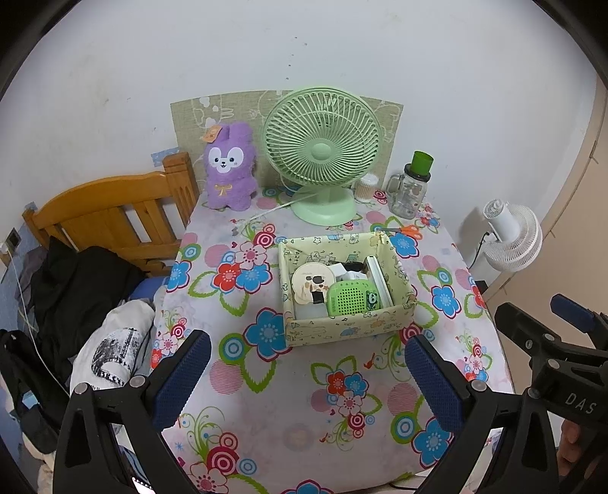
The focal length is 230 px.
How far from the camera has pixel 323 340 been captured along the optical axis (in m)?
0.355

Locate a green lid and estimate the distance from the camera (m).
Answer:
(421,163), 0.469 m

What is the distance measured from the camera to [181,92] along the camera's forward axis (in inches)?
15.22

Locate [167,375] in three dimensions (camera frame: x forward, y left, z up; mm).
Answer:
(72, 54, -43)

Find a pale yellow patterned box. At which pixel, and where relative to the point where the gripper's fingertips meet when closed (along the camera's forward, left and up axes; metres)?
(350,327), offset (0.192, -0.063, -0.054)

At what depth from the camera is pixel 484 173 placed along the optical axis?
625 mm

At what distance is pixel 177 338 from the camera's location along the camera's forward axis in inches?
14.05

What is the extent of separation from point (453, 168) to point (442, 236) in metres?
0.277

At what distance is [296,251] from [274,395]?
0.241 metres

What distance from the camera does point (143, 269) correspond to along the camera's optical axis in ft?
2.654

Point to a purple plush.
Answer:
(230, 167)

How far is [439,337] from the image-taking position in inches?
15.11

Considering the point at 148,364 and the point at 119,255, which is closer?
the point at 148,364

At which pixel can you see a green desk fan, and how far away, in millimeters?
(323,152), 363 millimeters

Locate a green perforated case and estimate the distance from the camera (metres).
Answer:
[350,296], 0.366 metres

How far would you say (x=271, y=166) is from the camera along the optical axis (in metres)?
0.598

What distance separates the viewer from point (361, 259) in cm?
44.2

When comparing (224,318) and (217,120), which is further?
(217,120)

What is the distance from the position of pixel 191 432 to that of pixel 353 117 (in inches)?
22.00

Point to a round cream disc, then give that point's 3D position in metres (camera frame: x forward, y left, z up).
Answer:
[310, 283], at (0.385, -0.006, -0.030)

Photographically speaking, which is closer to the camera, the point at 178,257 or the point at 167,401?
the point at 167,401

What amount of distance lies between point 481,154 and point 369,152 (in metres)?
0.555

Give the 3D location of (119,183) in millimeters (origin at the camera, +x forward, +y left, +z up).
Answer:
(499, 557, 245)
